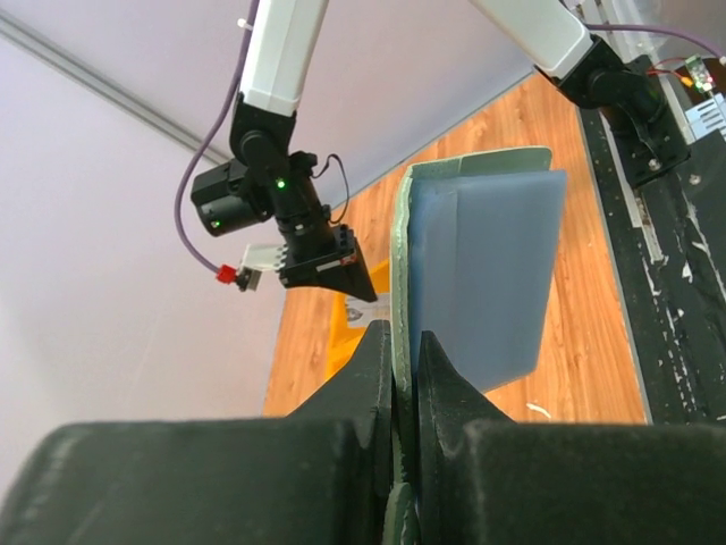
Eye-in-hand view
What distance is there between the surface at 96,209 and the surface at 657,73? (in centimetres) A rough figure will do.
Approx. 90 centimetres.
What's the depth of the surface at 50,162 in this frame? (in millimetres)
Approx. 878 millimetres.
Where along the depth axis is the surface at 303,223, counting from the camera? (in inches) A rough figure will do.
Approx. 22 inches.
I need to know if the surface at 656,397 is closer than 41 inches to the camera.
Yes.
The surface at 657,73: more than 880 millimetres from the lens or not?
No.
